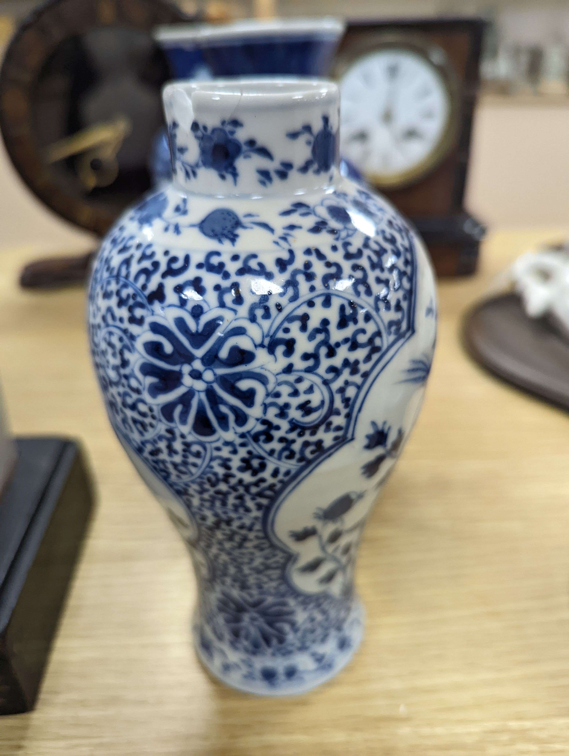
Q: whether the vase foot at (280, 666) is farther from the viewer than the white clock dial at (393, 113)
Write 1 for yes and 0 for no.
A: 0
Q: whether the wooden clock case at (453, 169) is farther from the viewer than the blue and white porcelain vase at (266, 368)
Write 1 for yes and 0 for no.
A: 1
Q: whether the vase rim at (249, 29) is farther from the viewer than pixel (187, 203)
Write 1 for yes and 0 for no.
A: 1
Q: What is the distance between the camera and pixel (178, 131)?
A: It's 38.0 centimetres away.
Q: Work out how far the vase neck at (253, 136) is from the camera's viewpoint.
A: That's 37.1 centimetres.
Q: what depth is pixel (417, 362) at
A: The camera is 38.9 centimetres from pixel (417, 362).
